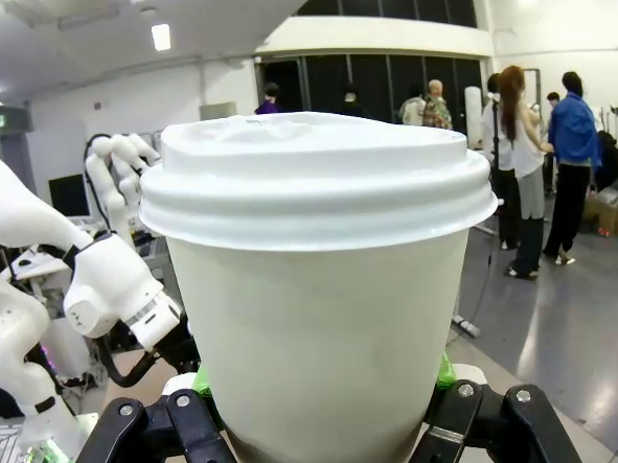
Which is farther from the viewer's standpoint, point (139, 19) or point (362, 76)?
point (362, 76)

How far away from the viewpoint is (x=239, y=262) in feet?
0.206

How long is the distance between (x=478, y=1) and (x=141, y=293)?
806.7 cm

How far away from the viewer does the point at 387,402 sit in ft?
0.253

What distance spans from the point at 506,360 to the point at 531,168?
1.522 metres

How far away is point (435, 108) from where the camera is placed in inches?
166.27

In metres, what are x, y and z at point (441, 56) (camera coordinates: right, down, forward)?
(2.593, -3.411, 6.602)

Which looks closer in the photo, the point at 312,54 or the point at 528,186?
the point at 528,186

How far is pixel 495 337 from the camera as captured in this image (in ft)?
7.104

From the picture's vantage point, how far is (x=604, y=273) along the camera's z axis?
8.605 feet

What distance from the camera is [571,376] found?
164.1 cm

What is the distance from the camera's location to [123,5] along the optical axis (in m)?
2.627

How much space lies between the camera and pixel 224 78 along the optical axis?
5.939 meters

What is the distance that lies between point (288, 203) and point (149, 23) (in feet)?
14.036

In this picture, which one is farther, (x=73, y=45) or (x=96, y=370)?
(x=73, y=45)

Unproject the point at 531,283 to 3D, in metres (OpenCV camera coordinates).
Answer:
(1.801, 0.412, 2.701)

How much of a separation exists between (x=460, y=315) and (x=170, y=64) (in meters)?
5.676
